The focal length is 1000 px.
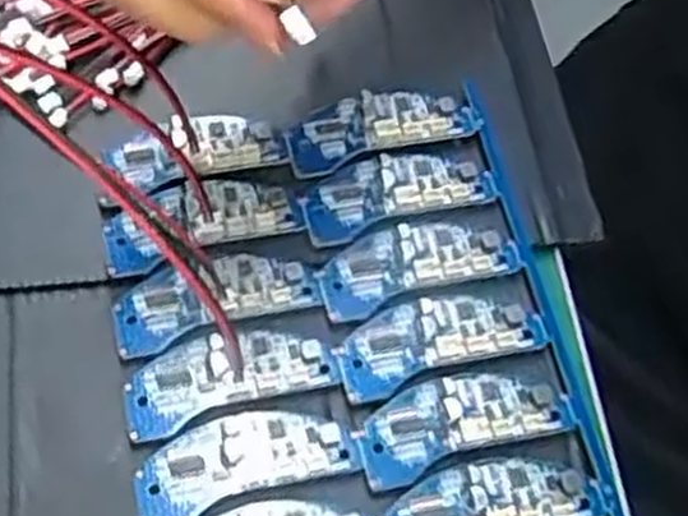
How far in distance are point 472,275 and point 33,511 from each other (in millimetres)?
150

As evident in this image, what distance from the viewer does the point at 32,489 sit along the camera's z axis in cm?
28.5

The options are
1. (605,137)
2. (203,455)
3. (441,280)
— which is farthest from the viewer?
(605,137)

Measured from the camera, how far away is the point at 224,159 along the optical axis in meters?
0.33

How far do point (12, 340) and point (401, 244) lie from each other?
12.6 cm

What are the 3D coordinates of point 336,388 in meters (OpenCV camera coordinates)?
(-0.002, 0.039, 0.303)

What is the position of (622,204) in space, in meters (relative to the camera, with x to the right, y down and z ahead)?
(0.118, -0.023, 0.431)

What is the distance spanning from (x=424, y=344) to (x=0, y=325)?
13.1cm

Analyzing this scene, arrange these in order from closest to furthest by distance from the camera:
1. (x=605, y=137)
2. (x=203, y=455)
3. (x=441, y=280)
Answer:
1. (x=203, y=455)
2. (x=441, y=280)
3. (x=605, y=137)

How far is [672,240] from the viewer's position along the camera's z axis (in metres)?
0.43

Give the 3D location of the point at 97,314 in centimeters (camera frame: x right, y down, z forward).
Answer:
(-7.7, 1.8, 30.9)

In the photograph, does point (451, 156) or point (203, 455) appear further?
point (451, 156)

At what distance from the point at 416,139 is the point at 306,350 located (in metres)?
0.09

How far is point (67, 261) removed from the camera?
0.32 m

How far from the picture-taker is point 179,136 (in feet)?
1.08

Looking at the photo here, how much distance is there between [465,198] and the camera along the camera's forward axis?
13.17 inches

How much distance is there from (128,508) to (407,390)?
8.8 centimetres

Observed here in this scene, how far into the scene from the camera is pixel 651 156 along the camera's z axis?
41.9cm

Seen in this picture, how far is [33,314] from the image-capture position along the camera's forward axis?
30.8 cm

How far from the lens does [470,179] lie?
337 mm

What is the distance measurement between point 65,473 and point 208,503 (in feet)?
0.14

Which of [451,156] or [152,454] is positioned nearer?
[152,454]
